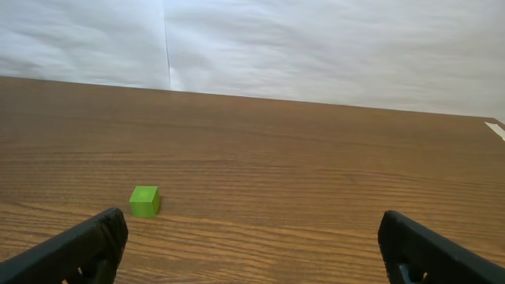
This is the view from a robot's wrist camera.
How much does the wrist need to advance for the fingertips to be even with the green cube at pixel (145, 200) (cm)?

Approximately 15.8 centimeters

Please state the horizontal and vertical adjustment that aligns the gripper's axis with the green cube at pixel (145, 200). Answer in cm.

Left 12.6 centimeters, down 12.6 centimeters

